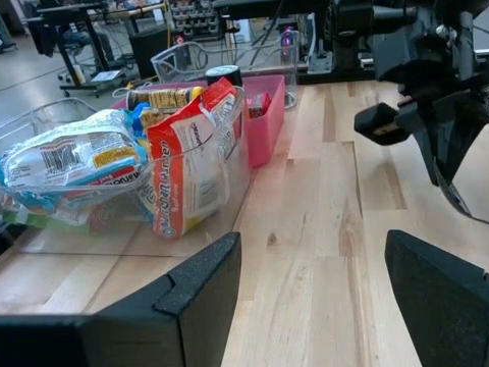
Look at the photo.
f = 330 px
<question>What's the sideways correction so the jaws line up with the snack packets at (195, 153) (m)? Tell me briefly.</question>
<answer>0.081 metres left, more or less.</answer>
<question>What's the range from the camera to the snack packets at (195, 153) (m)? Tell me briefly.</question>
<answer>Looks like 0.262 metres.</answer>
